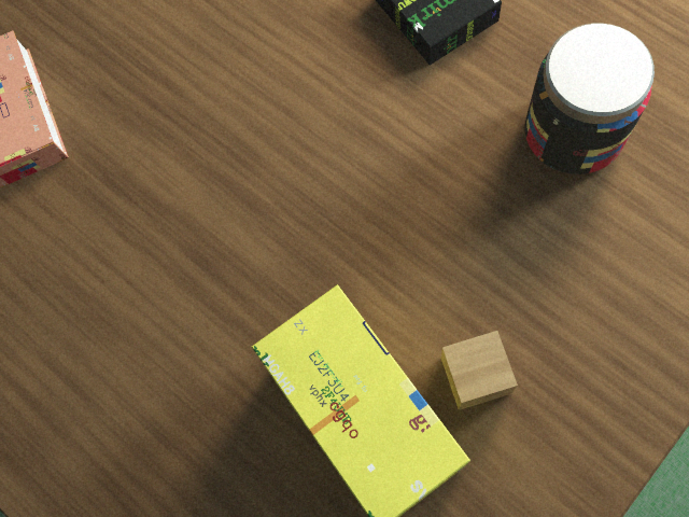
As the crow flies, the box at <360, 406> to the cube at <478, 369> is 91 mm.
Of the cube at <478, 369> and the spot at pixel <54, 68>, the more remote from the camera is the spot at pixel <54, 68>.
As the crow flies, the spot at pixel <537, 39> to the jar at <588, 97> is 145 mm.
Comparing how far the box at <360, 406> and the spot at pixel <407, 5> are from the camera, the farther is the spot at pixel <407, 5>.
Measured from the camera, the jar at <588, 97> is 531 mm away.
